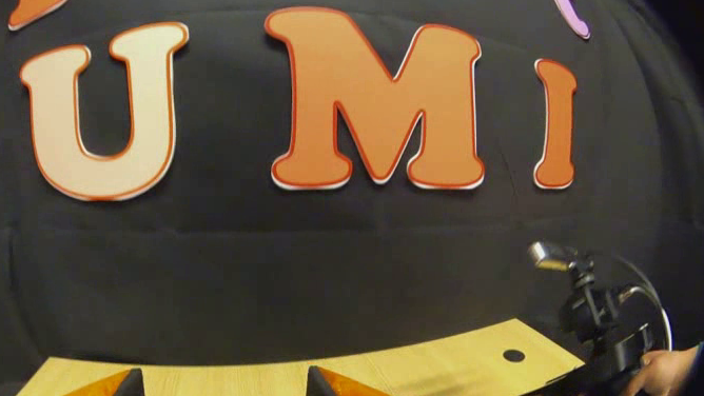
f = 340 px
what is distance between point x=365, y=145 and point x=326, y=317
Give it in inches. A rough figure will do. Roughly 13 in
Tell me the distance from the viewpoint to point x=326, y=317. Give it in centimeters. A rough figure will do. Roughly 57 cm
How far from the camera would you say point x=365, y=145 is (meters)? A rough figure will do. Roughly 0.50 m
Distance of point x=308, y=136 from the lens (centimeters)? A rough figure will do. Roughly 47 cm
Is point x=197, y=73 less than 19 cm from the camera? No
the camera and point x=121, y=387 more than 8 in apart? No
